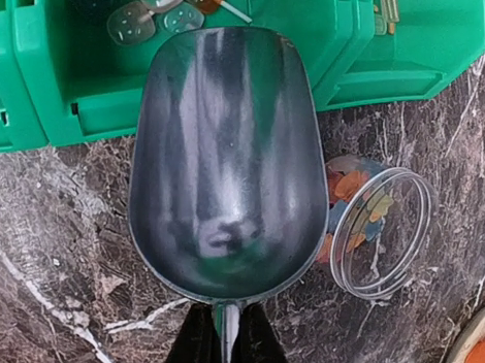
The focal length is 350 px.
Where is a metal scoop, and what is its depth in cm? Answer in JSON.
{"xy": [223, 169], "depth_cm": 8.8}
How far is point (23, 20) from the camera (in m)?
0.089
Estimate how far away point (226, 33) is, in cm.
9.5
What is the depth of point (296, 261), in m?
0.088
